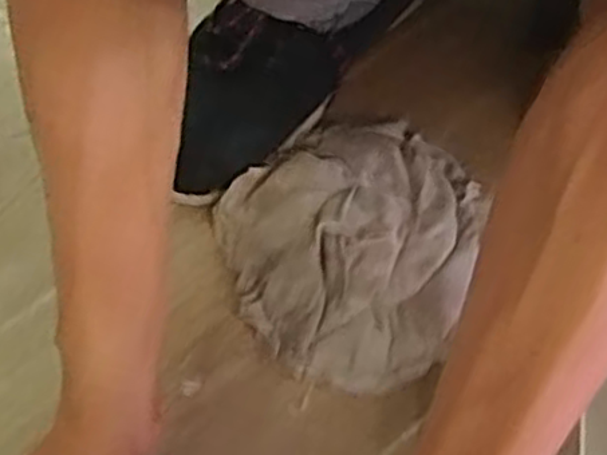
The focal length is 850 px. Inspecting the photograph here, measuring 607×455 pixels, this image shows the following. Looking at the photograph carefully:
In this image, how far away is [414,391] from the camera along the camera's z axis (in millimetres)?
501

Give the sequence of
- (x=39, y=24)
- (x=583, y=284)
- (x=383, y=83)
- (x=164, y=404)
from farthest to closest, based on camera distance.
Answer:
1. (x=383, y=83)
2. (x=164, y=404)
3. (x=39, y=24)
4. (x=583, y=284)

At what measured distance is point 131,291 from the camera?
0.40m

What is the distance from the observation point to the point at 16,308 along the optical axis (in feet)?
1.70

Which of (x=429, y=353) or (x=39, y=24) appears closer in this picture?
(x=39, y=24)

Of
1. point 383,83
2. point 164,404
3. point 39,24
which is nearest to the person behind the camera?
point 39,24

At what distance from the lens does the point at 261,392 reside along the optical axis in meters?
0.50

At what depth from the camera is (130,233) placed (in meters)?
0.39

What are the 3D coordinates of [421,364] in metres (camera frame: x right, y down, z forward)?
(0.069, 0.081, 0.505)

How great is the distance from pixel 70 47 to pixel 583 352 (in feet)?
0.77

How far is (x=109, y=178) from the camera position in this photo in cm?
37.7

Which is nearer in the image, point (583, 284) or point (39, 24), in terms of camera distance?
point (583, 284)

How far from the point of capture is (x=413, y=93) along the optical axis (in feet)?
1.86

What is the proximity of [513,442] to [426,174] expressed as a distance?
0.27 m

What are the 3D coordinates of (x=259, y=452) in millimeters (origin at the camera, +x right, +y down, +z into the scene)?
(-26, 131, 494)

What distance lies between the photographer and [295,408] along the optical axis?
50.3 cm

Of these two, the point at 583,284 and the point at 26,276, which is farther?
the point at 26,276

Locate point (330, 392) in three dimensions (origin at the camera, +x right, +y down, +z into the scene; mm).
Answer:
(16, 98, 505)

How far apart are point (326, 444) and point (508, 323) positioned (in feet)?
0.73

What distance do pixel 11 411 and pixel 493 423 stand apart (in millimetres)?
315

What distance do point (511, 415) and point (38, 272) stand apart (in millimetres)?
335

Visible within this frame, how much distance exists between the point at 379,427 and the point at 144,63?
0.25m

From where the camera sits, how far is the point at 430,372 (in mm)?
503
